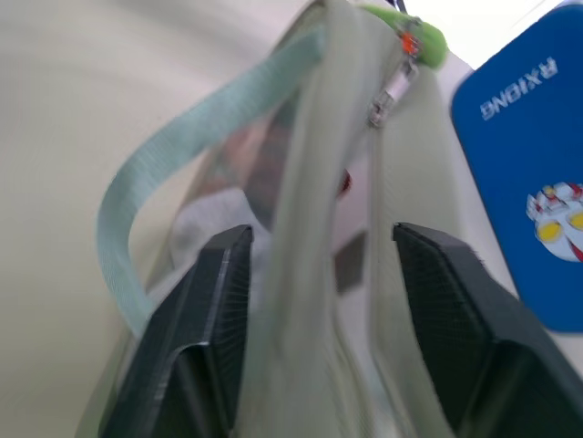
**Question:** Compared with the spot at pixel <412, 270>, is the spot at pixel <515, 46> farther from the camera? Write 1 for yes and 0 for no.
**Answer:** 1

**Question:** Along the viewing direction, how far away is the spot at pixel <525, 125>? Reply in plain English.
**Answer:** The depth of the spot at pixel <525, 125> is 43.8 cm.

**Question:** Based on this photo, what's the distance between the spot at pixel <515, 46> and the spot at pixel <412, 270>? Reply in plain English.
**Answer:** The estimated distance from the spot at pixel <412, 270> to the spot at pixel <515, 46> is 50.8 cm.

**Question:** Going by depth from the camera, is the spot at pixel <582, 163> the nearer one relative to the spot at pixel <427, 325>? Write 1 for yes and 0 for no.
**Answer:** 0

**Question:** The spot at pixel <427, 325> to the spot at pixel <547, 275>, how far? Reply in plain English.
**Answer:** Measured in 3D, the distance from the spot at pixel <427, 325> to the spot at pixel <547, 275> is 43.5 cm.

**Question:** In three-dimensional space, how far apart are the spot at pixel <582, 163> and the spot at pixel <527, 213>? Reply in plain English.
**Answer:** Taking depth into account, the spot at pixel <582, 163> and the spot at pixel <527, 213> are 7.6 cm apart.

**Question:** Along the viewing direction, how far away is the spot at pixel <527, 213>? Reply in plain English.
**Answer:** From the lens, the spot at pixel <527, 213> is about 43.2 cm away.

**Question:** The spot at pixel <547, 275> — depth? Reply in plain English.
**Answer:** From the lens, the spot at pixel <547, 275> is about 41.3 cm away.

